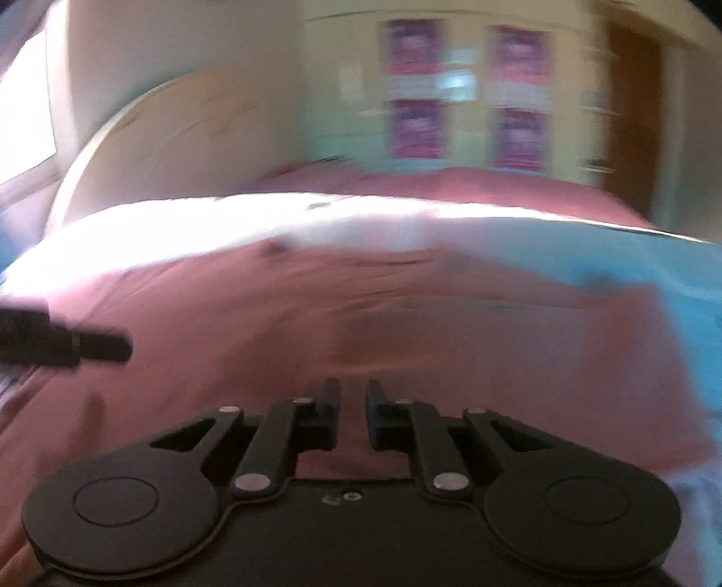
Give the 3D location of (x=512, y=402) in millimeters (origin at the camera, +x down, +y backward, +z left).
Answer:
(52, -188, -94)

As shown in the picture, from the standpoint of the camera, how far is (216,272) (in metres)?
0.332

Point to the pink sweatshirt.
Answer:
(315, 316)

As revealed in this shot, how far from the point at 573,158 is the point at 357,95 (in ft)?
5.583

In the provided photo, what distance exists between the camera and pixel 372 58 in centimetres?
190.3

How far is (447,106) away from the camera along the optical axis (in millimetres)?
2033

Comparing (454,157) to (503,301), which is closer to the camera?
(503,301)

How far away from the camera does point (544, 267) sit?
1.052 ft

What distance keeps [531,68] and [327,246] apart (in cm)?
244.6

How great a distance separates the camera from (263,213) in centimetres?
48.8

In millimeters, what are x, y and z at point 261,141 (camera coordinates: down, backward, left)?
(-973, -1649, 541)

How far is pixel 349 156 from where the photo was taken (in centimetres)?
240.1

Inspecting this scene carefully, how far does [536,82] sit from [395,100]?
1.061m

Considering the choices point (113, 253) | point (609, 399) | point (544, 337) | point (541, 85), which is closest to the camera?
point (609, 399)

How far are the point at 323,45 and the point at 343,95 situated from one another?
44.4cm

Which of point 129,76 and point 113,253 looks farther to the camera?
point 129,76

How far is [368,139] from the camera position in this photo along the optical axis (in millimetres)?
2299

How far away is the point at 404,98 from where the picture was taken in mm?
2059
